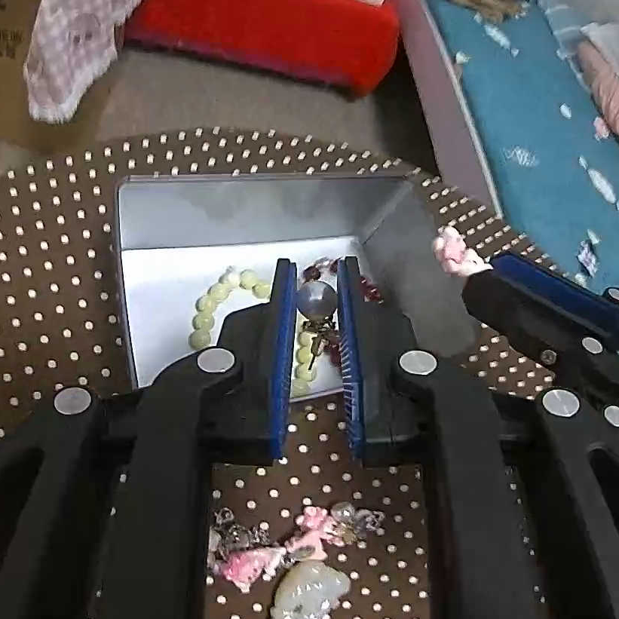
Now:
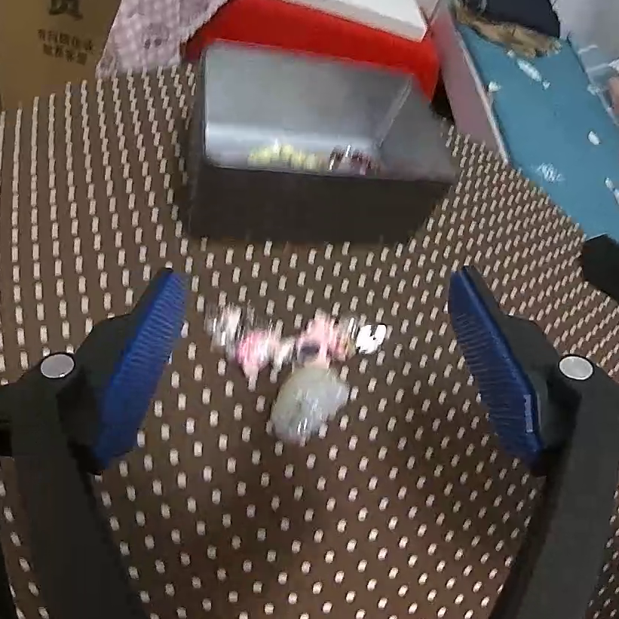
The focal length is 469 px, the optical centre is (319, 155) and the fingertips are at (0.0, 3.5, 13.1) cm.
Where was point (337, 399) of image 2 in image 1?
[337, 590]
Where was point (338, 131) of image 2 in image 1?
[311, 231]
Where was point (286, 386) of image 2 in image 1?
[282, 586]
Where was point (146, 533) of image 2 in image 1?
out of view
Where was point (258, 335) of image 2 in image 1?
[246, 555]
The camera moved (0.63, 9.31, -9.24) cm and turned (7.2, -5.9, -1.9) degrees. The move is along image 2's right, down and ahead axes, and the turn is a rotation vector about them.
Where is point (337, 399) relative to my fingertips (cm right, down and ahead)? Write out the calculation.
Same point in image 1: (337, 590)
Lens distortion: too large to triangulate
Depth by eye ≈ 20.6 cm
Right of the camera ≈ 0.9 cm
Down from the camera ≈ 11.9 cm
Offset = (right, down, depth) − fingertips = (0.9, 11.9, 20.6) − (0.0, 3.5, 13.1) = (0.9, 8.4, 7.5) cm
Would the fingertips close on that exact spot? no
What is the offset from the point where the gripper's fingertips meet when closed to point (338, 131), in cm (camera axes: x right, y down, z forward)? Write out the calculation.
Same point in image 1: (311, 231)
Lens distortion: small
Corrected for the turn = (311, 231) rotated by (-7.2, 5.9, 1.9) degrees = (356, 294)
Parallax in y = 294 − 131 = 163 px
Pixels from centre = 294 − 155 = 139 px
Depth = (focal length × move down − pixels from centre × move ahead) / parallax = (469 × 9.31 − 139 × (-9.24)) / 163 = (4366.39 − (-1284.36)) / 163 = 5650.75 / 163 = 34.7 cm
Right of the camera = (x − centre x) × depth / focal length = (338 − 319) × 34.7 / 469 = 1.4 cm
Down from the camera = (y − centre y) × depth / focal length = (131 − 155) × 34.7 / 469 = -1.8 cm
Offset = (right, down, depth) − fingertips = (1.4, -1.8, 34.7) − (0.0, 3.5, 13.1) = (1.4, -5.3, 21.6) cm
Would the fingertips close on that exact spot? no
